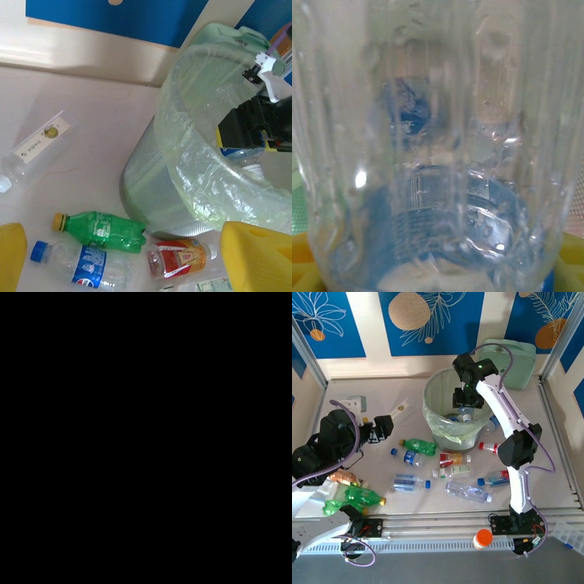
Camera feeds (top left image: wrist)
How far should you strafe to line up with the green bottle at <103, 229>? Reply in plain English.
The lateral shift required before the jaws line up with the green bottle at <103, 229> is 2.8cm left.
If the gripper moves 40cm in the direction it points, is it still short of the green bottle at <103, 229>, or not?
no
